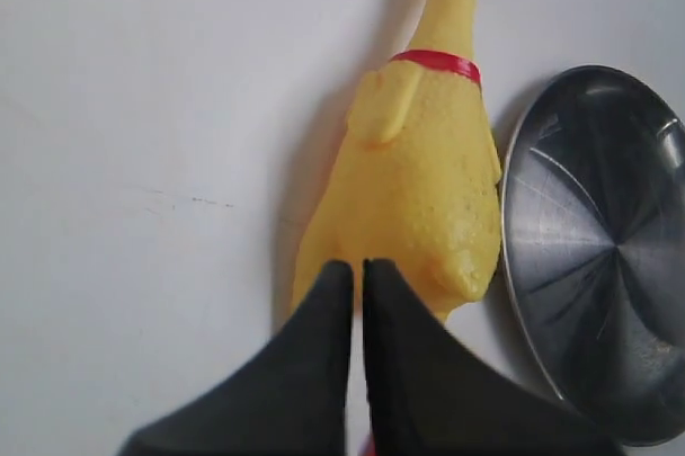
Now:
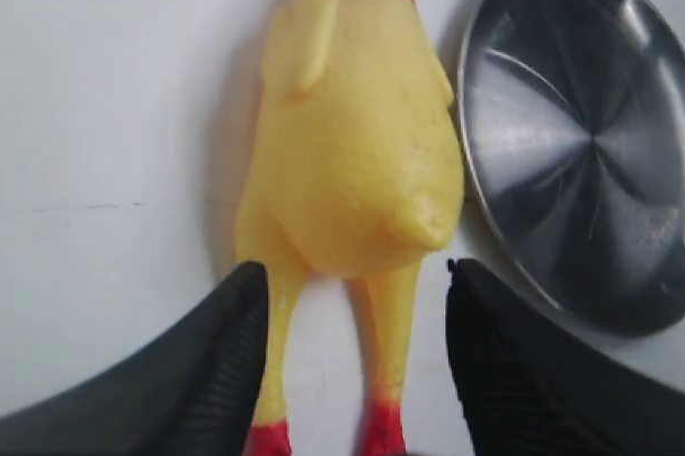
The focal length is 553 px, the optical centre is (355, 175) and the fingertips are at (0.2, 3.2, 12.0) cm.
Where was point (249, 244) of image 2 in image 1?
[310, 261]
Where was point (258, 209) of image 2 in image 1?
[325, 233]
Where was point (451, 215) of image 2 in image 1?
[486, 274]
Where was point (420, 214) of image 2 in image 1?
[462, 266]
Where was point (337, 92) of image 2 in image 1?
[409, 150]
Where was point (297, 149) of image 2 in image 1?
[368, 189]
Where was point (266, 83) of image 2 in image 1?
[349, 131]
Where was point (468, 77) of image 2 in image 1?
[512, 164]
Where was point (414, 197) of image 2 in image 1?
[459, 251]
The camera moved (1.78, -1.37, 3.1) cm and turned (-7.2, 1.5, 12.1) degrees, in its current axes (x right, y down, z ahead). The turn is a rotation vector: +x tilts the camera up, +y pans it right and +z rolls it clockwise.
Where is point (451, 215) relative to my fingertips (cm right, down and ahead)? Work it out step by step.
Same point in image 1: (486, 274)
Lens distortion: small
Without the rotation = (486, 274) rotated by (7.2, -1.5, -12.1) degrees = (480, 176)
Shift in y = 176 - 215 = -39 px
Pixels from centre = 176 - 175 = 1 px
Depth = (focal length * move down - pixels from centre * move ahead) / shift = (553 * (-1.37) - 1 * 3.1) / (-39) = (-757.61 - 3.1) / (-39) = -760.71 / (-39) = 19.5 cm
Right of the camera = (x - centre x) * depth / focal length = (451 - 355) * 19.5 / 553 = 3.4 cm
Down from the camera = (y - centre y) * depth / focal length = (215 - 175) * 19.5 / 553 = 1.4 cm
From the fingertips = (right, down, depth) - fingertips = (3.4, 1.4, 19.5) - (0.2, 3.2, 12.0) = (3.2, -1.8, 7.5) cm
If I closed now, would that point be between the fingertips? no
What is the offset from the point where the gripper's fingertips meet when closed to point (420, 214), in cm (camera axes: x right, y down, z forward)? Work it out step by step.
Same point in image 1: (462, 266)
Lens distortion: small
Without the rotation = (462, 266) rotated by (7.2, -1.5, -12.1) degrees = (455, 173)
Shift in y = 173 - 214 = -41 px
Pixels from centre = 173 - 175 = -2 px
Depth = (focal length * move down - pixels from centre * move ahead) / shift = (553 * (-1.37) - (-2) * 3.1) / (-41) = (-757.61 - (-6.2)) / (-41) = -751.41 / (-41) = 18.3 cm
Right of the camera = (x - centre x) * depth / focal length = (420 - 355) * 18.3 / 553 = 2.2 cm
Down from the camera = (y - centre y) * depth / focal length = (214 - 175) * 18.3 / 553 = 1.3 cm
From the fingertips = (right, down, depth) - fingertips = (2.2, 1.3, 18.3) - (0.2, 3.2, 12.0) = (2.0, -1.9, 6.3) cm
If I closed now, would that point be between the fingertips? no
